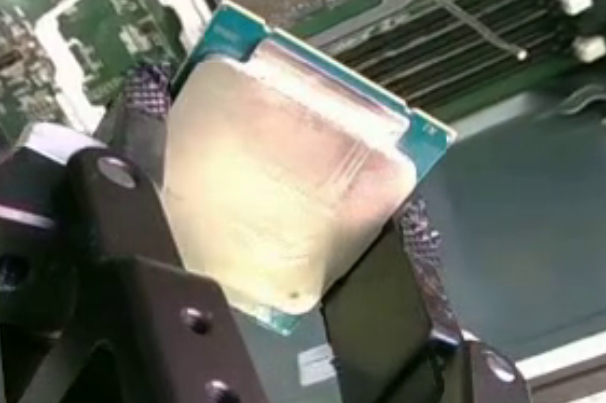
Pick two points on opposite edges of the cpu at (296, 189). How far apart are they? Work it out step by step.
True size ≈ 4.2 cm
Edges: (167, 112), (376, 238)
Size in the image = √((376 - 167)² + (238 - 112)²) = 244 px
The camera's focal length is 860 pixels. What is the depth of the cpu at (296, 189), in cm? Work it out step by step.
Distance from the camera = focal length × true size / size in the image = 860 × 4.2 / 244 = 14.8 cm
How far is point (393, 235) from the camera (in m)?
0.146
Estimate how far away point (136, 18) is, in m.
0.324
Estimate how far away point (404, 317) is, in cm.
13.4
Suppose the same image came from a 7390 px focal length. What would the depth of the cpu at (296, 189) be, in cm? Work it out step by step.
Distance from the camera = focal length × true size / size in the image = 7390 × 4.2 / 244 = 127.2 cm
